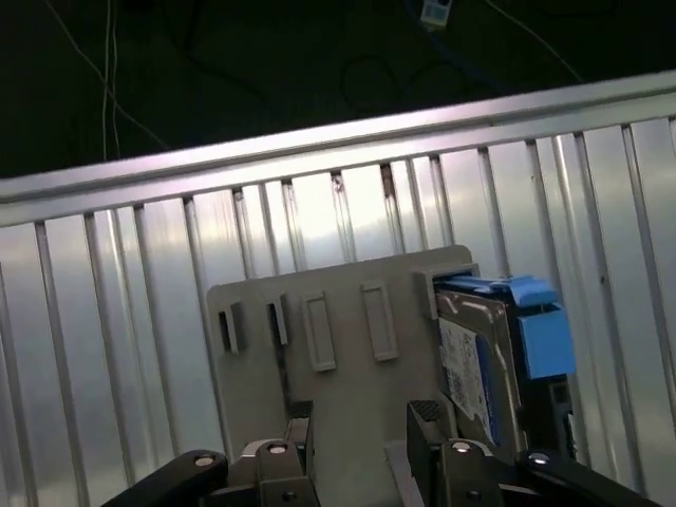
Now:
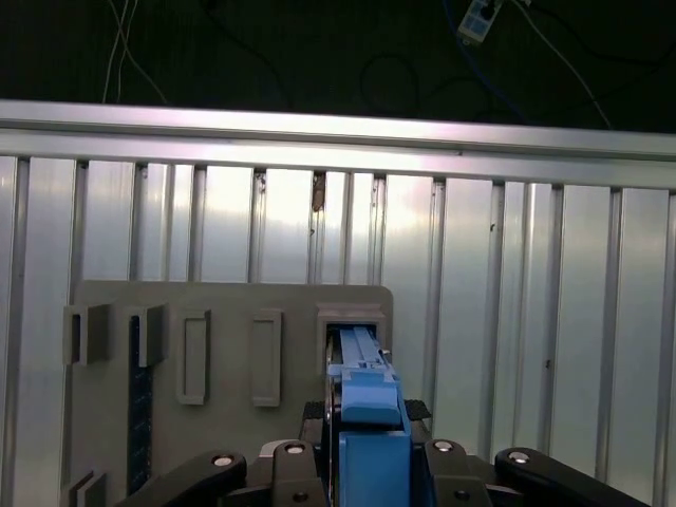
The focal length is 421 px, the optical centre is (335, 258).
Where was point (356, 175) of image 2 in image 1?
[414, 160]
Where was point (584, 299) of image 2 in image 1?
[620, 220]
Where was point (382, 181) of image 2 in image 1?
[435, 160]
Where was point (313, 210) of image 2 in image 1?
[385, 196]
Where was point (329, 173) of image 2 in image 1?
[392, 163]
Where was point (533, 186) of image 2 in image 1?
[559, 138]
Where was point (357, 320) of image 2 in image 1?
[454, 271]
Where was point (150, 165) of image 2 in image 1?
[244, 188]
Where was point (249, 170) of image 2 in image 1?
[327, 175]
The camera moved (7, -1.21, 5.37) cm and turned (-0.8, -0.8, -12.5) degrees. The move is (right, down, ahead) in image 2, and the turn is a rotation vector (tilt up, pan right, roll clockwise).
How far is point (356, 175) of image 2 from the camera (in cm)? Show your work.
In image 1: (414, 160)
Lens distortion: small
Without the rotation = (414, 160) rotated by (0.8, 0.8, 12.5) degrees = (440, 174)
Disparity in x = 440 − 356 = 84 px
Pixels from centre = 440 − 335 = 105 px
Depth = (focal length × move right − pixels from centre × move ahead) ÷ disparity = (421 × 7 − 105 × 5.37) ÷ 84 = (2947 − 563.85) ÷ 84 = 2383.15 ÷ 84 = 28.4 cm
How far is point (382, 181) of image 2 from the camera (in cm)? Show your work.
In image 1: (435, 160)
Lens distortion: small
Without the rotation = (435, 160) rotated by (0.8, 0.8, 12.5) degrees = (461, 178)
Disparity in x = 461 − 382 = 79 px
Pixels from centre = 461 − 335 = 126 px
Depth = (focal length × move right − pixels from centre × move ahead) ÷ disparity = (421 × 7 − 126 × 5.37) ÷ 79 = (2947 − 676.62) ÷ 79 = 2270.38 ÷ 79 = 28.7 cm
